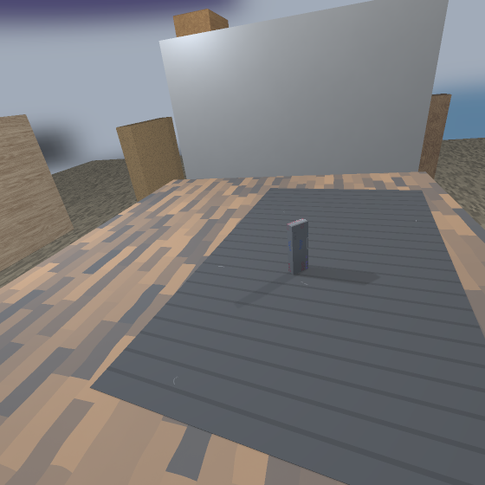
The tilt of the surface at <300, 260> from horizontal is 90°.
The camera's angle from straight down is 62°.
